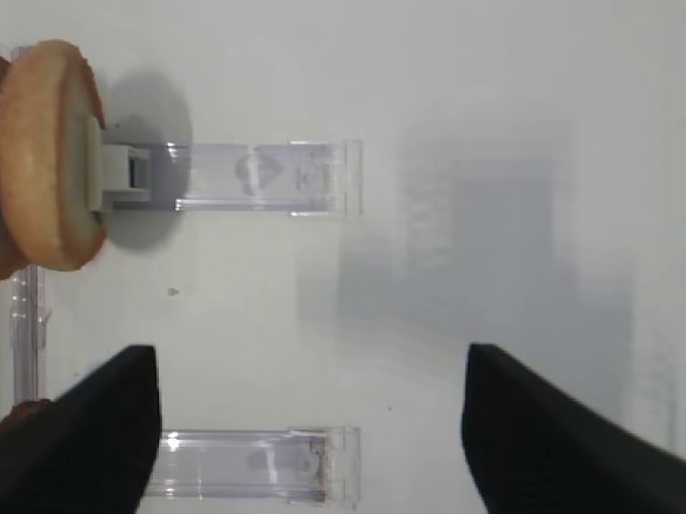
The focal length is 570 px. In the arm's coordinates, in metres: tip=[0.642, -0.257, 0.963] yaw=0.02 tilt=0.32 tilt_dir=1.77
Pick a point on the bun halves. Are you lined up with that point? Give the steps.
Bun halves: pixel (48, 157)
Spot straight below the gripper: (328, 292)
Offset right in the picture ≈ -0.096 m
Offset up in the picture ≈ 0.057 m
Picture right, in the arm's axes = (cos(yaw), sin(yaw)) = (cos(0.02), sin(0.02)) = (1.000, 0.020)
Picture up, in the arm's axes = (-sin(yaw), cos(yaw)) = (-0.020, 1.000)
Move = offset right · picture right + offset up · picture up = -0.096 · (1.000, 0.020) + 0.057 · (-0.020, 1.000) = (-0.097, 0.055) m
New position = tip + move = (0.642, -0.257) + (-0.097, 0.055) = (0.545, -0.202) m
Distance to move = √((-0.097)² + 0.055²) = 0.112 m
Lined up (within 0.02 m)? 0.112 ≥ 0.02, so no
